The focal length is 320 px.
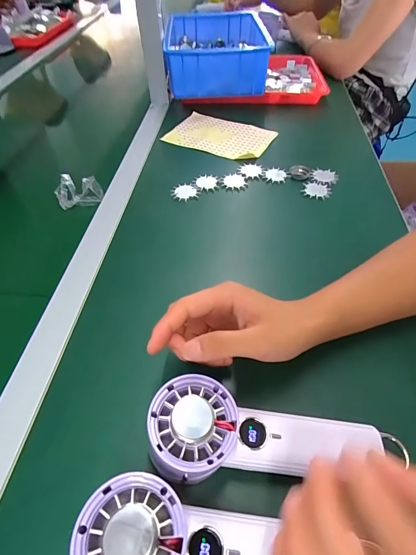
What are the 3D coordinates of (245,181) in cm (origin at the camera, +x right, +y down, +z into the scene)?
(5.9, -14.9, 50.0)

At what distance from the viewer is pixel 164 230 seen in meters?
0.530

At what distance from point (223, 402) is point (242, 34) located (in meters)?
0.792

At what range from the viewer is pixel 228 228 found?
524 millimetres

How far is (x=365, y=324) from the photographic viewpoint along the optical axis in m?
0.309

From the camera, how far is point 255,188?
49.7cm

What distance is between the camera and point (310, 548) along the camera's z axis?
13.9cm

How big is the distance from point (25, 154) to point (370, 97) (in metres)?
1.499

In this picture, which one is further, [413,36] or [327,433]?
[413,36]

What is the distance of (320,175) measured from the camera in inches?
19.96

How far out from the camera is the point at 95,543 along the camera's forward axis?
186mm

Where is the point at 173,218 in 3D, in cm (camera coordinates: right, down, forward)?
(-5.6, -9.6, 51.9)

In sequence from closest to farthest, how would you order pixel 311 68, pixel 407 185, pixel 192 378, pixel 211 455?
pixel 211 455, pixel 192 378, pixel 311 68, pixel 407 185

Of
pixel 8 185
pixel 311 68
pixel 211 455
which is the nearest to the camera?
pixel 211 455

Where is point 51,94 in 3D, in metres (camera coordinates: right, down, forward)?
(-0.685, -0.801, 1.401)

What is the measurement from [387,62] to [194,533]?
1.089 m

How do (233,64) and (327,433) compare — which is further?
(233,64)

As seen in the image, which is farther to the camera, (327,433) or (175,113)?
(175,113)

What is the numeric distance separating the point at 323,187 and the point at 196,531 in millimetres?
452

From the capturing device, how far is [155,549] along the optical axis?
0.602 ft

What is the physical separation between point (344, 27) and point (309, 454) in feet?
3.925

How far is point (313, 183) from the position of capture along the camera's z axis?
19.51 inches

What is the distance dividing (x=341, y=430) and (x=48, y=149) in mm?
1784
